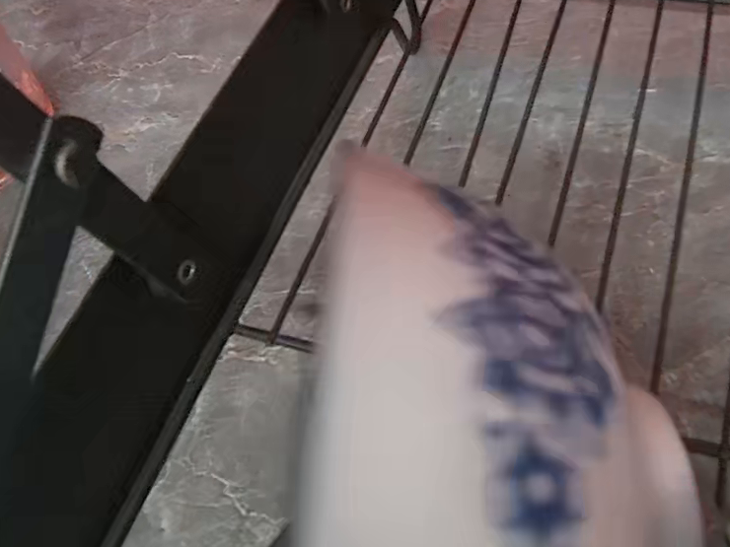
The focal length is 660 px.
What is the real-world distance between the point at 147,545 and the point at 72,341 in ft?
0.256

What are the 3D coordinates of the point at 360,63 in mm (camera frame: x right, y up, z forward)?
(0, 70, 234)

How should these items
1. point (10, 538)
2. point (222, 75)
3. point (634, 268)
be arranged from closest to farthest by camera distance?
point (10, 538), point (634, 268), point (222, 75)

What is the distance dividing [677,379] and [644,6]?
14.6cm

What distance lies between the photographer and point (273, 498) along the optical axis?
20.8 centimetres

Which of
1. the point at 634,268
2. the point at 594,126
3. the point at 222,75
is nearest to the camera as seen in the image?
the point at 634,268

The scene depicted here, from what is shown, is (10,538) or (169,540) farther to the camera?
(169,540)

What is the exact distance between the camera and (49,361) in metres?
0.158

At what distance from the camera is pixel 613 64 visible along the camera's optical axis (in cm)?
23.4

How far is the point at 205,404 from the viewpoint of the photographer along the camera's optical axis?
230 mm

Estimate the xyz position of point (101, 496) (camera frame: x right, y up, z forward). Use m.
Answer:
(-0.057, -0.046, 0.177)

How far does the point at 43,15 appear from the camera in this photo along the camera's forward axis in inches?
14.17

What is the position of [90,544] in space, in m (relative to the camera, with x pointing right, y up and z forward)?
(-0.059, -0.056, 0.178)

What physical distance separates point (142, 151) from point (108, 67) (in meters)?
0.059

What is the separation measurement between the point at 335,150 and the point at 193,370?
0.331 feet

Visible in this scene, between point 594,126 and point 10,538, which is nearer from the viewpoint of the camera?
point 10,538

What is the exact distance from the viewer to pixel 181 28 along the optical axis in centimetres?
32.5

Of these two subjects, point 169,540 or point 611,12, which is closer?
point 169,540

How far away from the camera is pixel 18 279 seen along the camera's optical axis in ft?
0.458

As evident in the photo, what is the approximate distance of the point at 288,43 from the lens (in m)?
0.202

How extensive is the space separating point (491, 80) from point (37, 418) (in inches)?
6.89

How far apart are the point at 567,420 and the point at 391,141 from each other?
20.1 cm

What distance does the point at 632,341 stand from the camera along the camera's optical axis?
0.189 m
